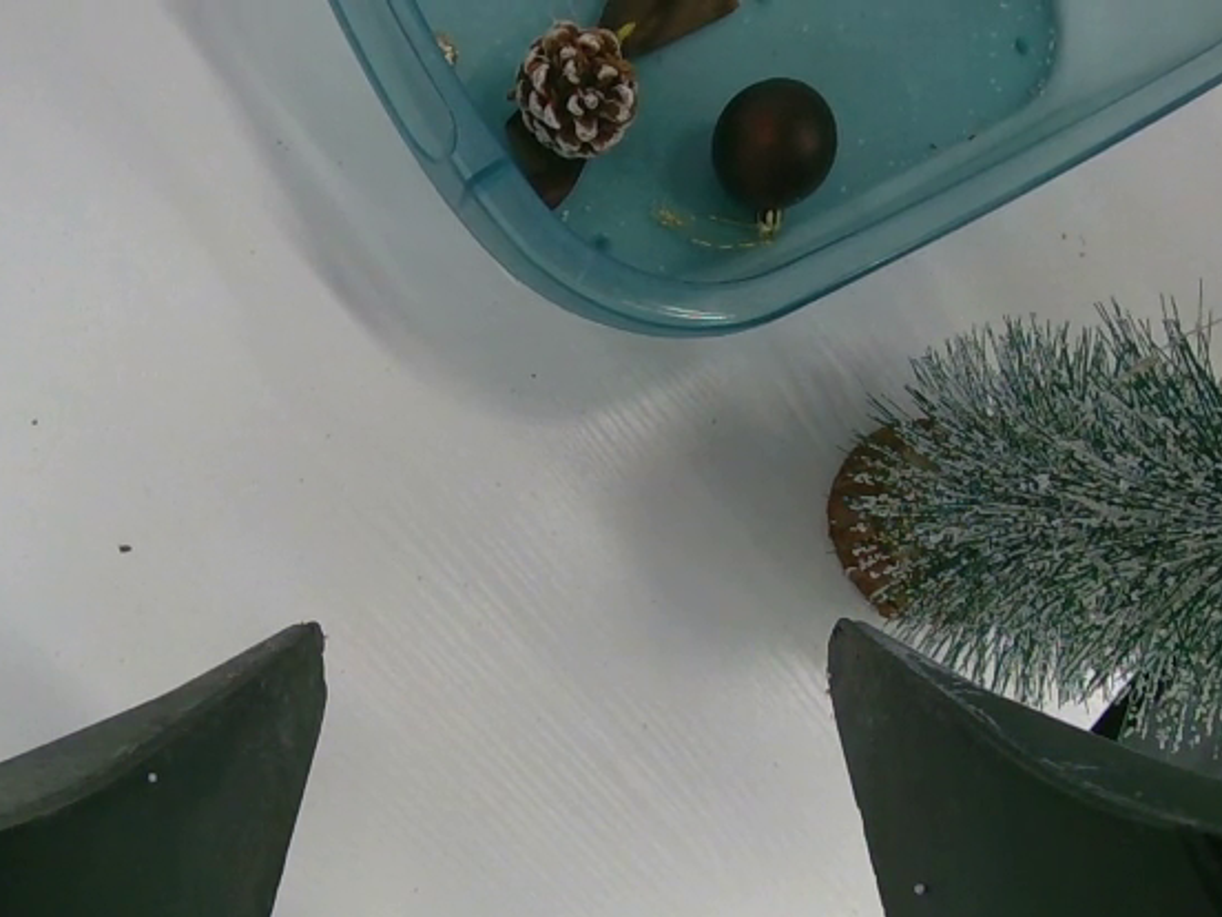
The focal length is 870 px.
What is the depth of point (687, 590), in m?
0.345
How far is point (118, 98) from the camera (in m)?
0.299
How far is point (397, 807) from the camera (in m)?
0.311
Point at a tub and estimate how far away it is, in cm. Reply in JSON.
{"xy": [532, 211], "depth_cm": 25.0}
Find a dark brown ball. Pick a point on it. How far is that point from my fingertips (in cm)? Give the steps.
Where the fingertips would meet: at (574, 642), depth ≈ 14.9 cm
Dark brown ball: at (775, 142), depth ≈ 31.8 cm
Ahead = object depth − fingertip depth = 31.8 − 14.9 = 16.9 cm
Right of the fingertips ≈ 7.2 cm
Down from the fingertips ≈ -16.4 cm
Distance = √(ahead² + right² + down²) = √(16.9² + 7.2² + (-16.4)²) = 24.6 cm
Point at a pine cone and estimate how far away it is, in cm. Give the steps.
Location: (578, 91)
Opposite edges: (514, 91), (636, 91)
Apparent size = 636 − 514 = 122 px
Physical size ≈ 4.4 cm
Depth = focal length × physical size / apparent size = 870 × 4.4 / 122 = 31.4 cm
